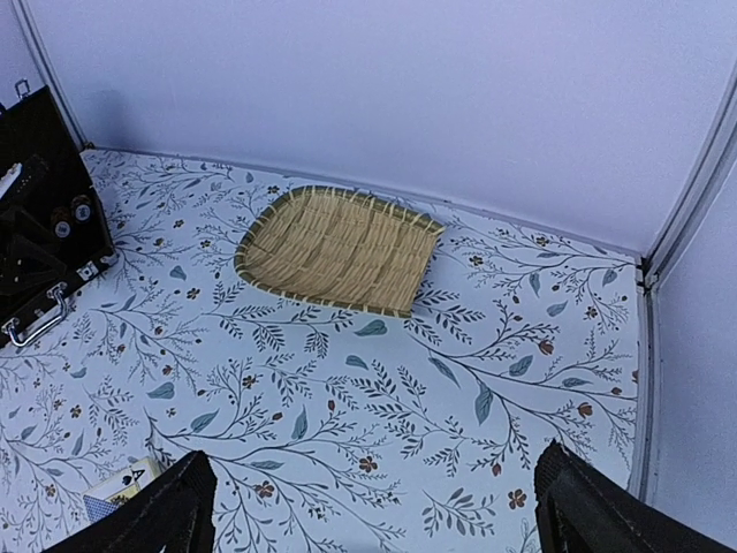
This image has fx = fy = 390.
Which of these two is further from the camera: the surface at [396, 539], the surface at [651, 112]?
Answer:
the surface at [651, 112]
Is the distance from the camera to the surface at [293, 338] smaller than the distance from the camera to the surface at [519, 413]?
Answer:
no
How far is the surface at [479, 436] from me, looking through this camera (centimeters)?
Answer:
30.7cm
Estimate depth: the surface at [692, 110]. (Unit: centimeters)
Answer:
28.6cm
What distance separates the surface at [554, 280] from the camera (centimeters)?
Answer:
40.4cm
